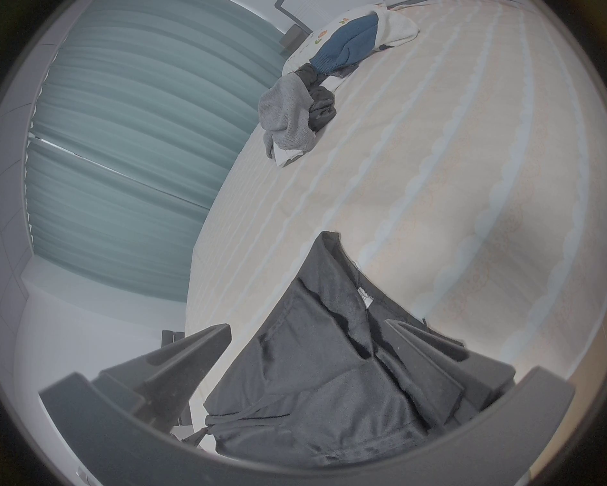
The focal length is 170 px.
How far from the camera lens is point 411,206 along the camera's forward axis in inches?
5.75

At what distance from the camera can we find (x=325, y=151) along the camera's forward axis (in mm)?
277

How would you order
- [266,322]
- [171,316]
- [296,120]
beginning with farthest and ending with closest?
[171,316], [296,120], [266,322]

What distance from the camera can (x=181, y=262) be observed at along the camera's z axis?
5.560 feet

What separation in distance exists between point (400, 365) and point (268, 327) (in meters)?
0.186

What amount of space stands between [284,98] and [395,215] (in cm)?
31.8

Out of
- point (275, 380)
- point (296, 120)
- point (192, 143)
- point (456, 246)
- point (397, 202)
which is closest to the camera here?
point (456, 246)

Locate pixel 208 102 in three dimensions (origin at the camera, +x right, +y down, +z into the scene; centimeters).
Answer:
(-73.1, -108.8, 93.8)

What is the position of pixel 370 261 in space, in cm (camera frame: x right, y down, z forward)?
(6.9, 1.9, 16.5)

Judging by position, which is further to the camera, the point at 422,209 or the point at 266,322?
the point at 266,322

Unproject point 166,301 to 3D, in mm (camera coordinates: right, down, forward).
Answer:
(-1962, 837, 1900)

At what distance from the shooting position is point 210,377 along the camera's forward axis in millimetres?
379

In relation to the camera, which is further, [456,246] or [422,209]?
[422,209]

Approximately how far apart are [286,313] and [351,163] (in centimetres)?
22.8

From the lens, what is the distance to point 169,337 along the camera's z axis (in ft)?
5.274

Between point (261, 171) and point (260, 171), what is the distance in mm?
23

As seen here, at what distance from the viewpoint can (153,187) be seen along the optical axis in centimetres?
112.7

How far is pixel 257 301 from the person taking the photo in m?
0.297

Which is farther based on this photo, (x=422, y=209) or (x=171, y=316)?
(x=171, y=316)

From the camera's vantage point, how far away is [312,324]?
0.179 m

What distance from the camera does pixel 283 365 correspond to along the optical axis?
0.187 metres

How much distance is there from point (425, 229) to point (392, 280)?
0.056 m

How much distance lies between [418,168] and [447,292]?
0.126m
